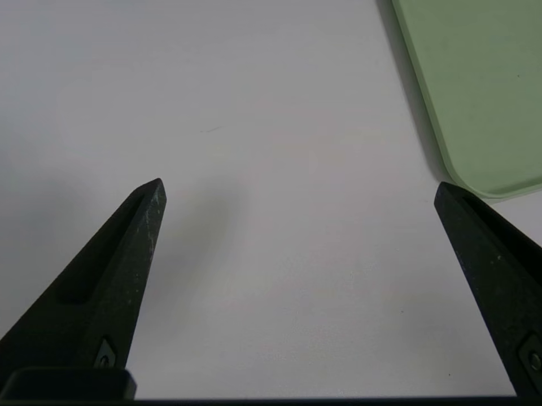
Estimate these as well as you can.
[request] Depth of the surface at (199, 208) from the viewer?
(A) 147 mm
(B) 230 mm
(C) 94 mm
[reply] B
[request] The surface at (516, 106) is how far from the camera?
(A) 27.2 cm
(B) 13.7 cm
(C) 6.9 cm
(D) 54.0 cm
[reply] A
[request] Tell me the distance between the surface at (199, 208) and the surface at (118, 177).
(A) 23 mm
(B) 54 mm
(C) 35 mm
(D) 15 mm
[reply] B
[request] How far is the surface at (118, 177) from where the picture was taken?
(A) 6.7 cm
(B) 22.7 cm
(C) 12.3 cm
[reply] B
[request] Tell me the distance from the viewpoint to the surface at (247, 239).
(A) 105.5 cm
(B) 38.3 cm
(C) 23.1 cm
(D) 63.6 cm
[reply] C
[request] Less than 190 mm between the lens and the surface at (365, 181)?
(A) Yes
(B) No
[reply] B
